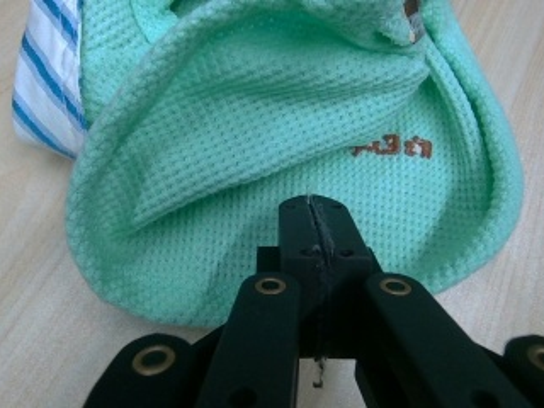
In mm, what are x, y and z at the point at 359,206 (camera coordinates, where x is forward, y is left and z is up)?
(100, -24, -1)

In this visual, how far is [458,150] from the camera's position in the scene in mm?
120

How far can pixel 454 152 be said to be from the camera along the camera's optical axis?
121 millimetres

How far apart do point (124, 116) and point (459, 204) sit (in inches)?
3.93

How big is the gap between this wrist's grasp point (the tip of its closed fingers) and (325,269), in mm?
39

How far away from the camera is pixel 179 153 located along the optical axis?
8.5 centimetres

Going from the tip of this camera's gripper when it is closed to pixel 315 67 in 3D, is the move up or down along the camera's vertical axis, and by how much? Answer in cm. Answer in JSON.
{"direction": "up", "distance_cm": 3.9}

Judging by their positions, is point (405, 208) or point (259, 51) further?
point (405, 208)

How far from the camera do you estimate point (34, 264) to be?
109 mm

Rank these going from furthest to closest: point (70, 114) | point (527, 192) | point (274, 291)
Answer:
point (527, 192), point (70, 114), point (274, 291)

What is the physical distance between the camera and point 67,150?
10.7 cm

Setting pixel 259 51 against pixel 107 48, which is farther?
pixel 107 48

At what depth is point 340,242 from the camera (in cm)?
8.0

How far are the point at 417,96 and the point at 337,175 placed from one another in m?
0.05

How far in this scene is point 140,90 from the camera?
7.5 cm

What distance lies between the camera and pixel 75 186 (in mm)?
73

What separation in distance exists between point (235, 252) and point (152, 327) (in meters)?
0.03

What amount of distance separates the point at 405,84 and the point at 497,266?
0.07 m

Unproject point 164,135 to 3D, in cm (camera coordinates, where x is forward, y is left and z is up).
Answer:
(8.3, 2.4, 1.6)

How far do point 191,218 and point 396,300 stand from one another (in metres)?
0.05

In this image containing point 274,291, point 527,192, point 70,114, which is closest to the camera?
point 274,291

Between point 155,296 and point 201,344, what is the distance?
0.094 feet

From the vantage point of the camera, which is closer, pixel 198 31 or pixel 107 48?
pixel 198 31

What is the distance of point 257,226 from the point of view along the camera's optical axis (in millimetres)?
96

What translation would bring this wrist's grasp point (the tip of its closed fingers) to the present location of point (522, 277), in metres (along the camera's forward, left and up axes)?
(0.002, -0.068, -0.016)

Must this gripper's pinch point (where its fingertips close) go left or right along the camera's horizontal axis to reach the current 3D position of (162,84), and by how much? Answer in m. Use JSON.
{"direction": "left", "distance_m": 0.034}

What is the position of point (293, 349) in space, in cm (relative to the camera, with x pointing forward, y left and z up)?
(5.5, -0.3, -2.2)
